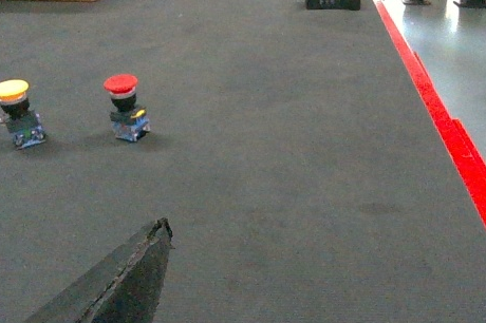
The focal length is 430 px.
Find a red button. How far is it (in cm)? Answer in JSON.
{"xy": [119, 83], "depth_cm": 50.7}
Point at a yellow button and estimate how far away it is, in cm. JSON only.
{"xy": [10, 90], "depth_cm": 49.2}
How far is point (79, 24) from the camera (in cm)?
98.3
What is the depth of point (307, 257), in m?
0.379
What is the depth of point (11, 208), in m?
0.432
